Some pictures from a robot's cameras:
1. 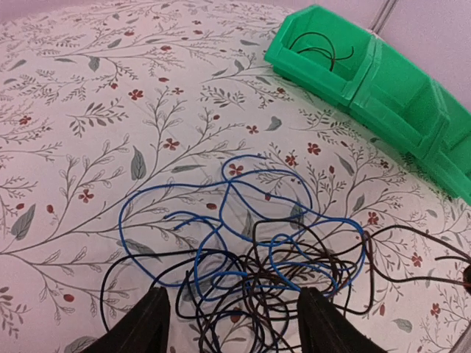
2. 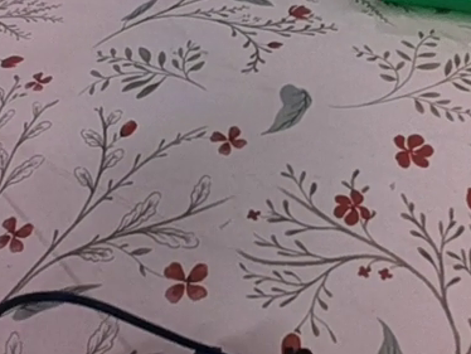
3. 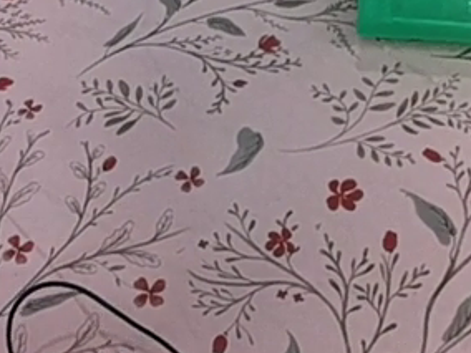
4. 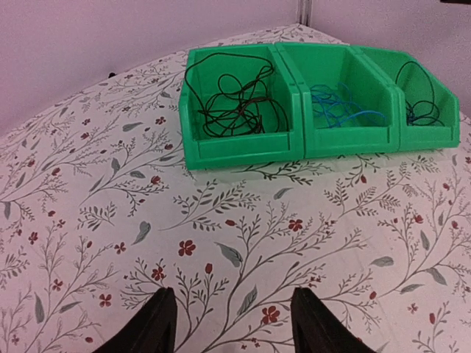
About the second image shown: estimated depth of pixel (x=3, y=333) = 11.4 cm
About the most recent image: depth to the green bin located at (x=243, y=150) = 24.8 cm
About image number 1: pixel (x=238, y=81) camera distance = 29.2 cm
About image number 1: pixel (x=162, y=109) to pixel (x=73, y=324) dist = 20.7 cm
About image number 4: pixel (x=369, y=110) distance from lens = 28.1 cm
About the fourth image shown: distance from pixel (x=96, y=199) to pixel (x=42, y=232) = 8.3 cm
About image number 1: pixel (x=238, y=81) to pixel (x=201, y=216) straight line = 18.0 cm
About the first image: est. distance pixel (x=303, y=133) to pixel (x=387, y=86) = 24.5 cm
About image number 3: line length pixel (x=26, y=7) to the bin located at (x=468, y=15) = 24.7 cm
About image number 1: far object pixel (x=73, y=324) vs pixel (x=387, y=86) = pixel (x=387, y=86)
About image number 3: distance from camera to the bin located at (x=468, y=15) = 24.8 cm
